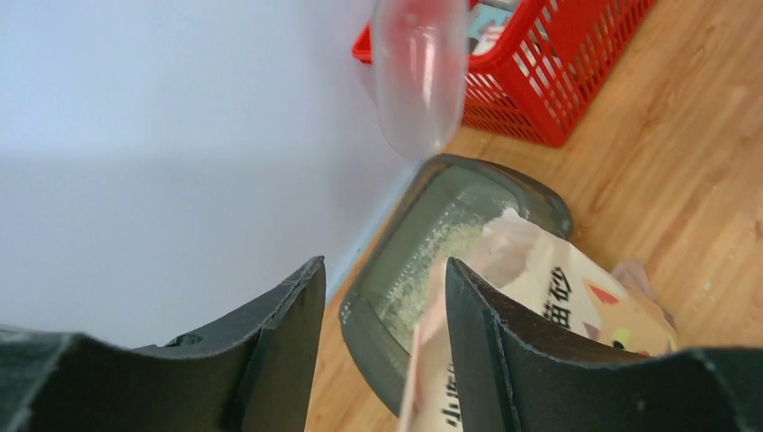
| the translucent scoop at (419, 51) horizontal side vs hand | Right |
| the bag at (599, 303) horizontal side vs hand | Right |
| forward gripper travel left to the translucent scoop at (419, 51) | 153 mm |
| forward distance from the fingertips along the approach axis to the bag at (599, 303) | 69 mm |
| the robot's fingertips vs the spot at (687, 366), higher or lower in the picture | Higher |
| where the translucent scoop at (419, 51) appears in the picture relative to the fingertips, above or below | Above |
